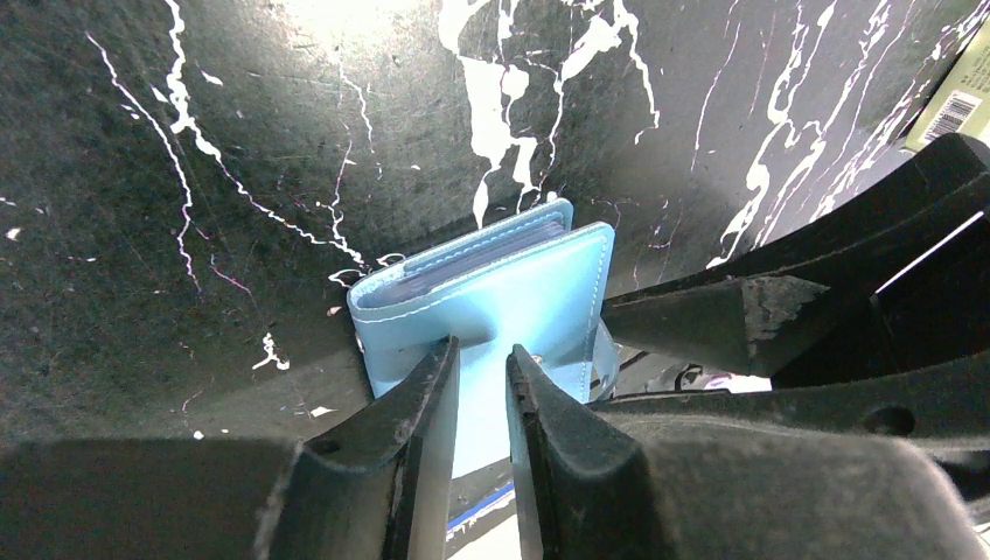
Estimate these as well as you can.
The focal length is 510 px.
> Is the gripper pointing at the card holder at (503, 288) tightly enough, meaning within 4 centimeters? (Y/N)
Y
> How far does the arm still need to advance before the fingertips are even with the card holder?
0.7 centimeters
